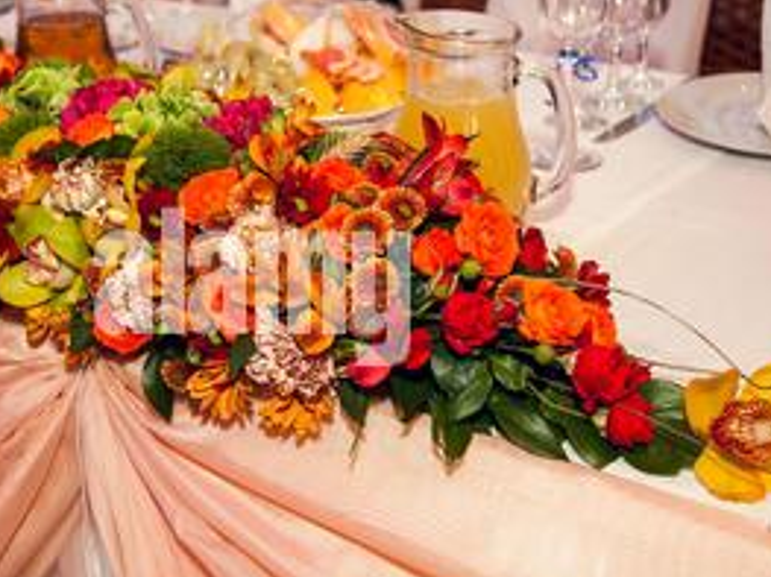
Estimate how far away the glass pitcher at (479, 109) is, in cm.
88.4
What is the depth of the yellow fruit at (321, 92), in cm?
105.8
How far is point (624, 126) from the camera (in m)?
1.16
